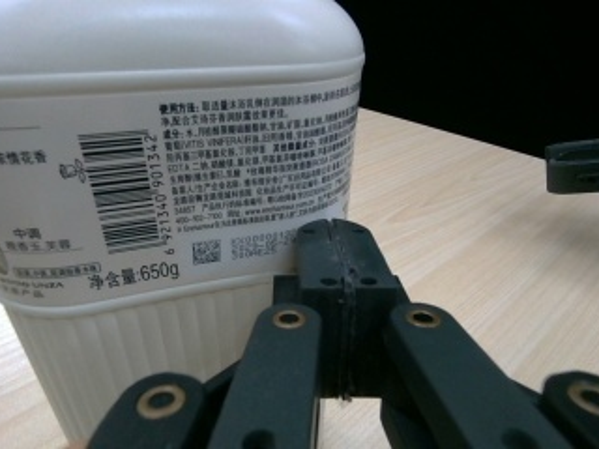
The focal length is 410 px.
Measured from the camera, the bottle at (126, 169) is 8.8 cm away.
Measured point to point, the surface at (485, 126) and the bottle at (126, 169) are 119.0 cm apart.
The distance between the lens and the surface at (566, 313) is 27.4 cm.
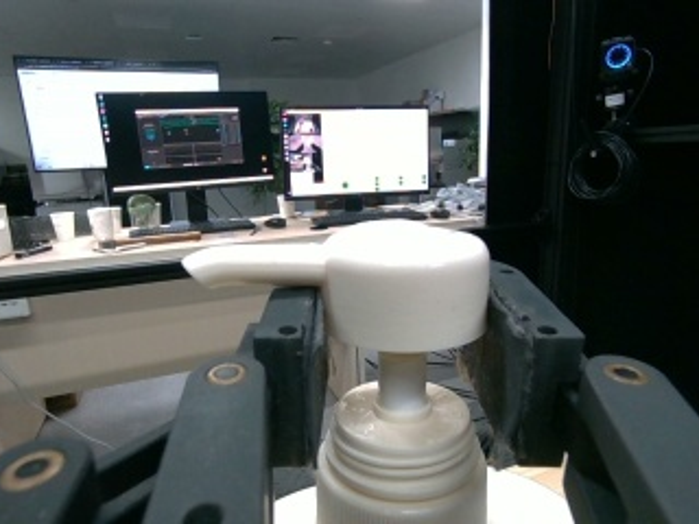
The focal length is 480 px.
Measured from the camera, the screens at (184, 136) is 173.1 cm away.
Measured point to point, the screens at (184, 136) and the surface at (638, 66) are 142.8 cm apart.
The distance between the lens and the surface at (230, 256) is 9.8 cm.
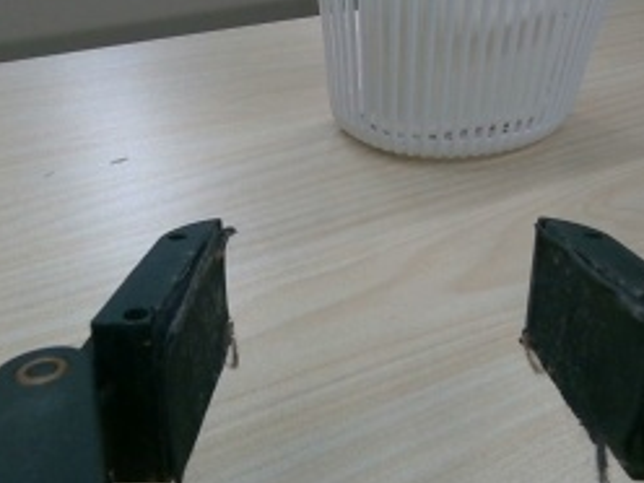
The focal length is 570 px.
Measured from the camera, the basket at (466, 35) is 23.0 cm away.
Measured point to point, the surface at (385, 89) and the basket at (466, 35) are 4.2 cm apart.
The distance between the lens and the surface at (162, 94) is 35.5 cm.
